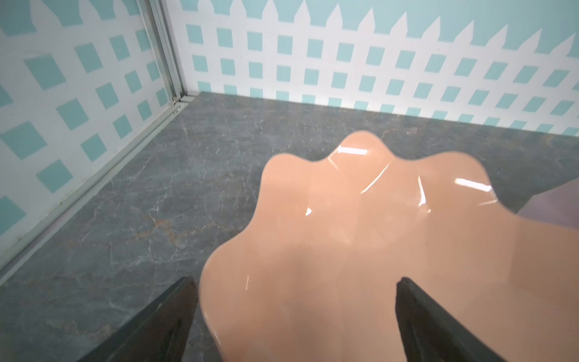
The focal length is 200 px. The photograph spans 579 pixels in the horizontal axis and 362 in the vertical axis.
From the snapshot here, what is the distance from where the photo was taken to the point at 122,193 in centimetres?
22.3

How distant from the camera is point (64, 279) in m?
0.16

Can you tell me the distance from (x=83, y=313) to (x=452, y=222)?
1.020ft

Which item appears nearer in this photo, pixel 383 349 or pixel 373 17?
pixel 383 349

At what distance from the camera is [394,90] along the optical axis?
43.7 cm

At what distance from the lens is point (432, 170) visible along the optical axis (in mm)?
201

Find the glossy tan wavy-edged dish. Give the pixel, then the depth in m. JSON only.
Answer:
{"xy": [360, 234], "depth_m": 0.204}

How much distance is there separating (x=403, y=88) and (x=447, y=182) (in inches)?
12.16

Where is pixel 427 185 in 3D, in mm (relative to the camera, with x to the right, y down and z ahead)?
(136, 10, 205)

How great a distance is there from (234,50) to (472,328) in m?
0.50

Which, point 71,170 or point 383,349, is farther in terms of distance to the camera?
point 71,170

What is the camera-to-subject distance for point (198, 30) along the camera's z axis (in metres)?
0.40

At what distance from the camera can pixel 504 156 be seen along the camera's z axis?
0.34m

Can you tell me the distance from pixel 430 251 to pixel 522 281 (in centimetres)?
5.9

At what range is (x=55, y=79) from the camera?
245 mm

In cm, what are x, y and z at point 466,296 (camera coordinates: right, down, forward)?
(14.0, 9.1, 16.2)

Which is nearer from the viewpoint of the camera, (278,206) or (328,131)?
(278,206)

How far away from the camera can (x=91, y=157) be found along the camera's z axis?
0.30 metres
